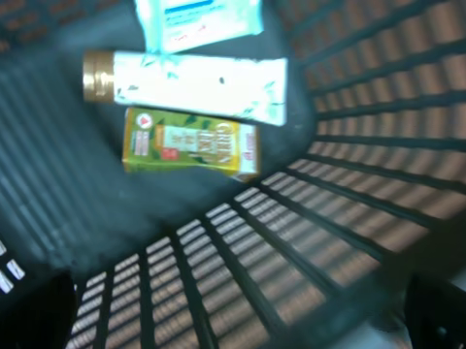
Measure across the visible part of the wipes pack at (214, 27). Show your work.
Real size ≈ 12.5 cm
Edge pixels: (142, 27), (262, 27)
Apparent size = 262 - 142 = 120 px
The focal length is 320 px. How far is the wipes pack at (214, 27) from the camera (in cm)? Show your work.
Distance = focal length × real size / apparent size = 320 × 12.5 / 120 = 33.3 cm
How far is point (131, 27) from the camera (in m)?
0.32
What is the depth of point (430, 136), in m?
0.25
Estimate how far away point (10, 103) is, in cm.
30.2
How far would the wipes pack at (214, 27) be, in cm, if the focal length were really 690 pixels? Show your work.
Distance = focal length × real size / apparent size = 690 × 12.5 / 120 = 71.9 cm
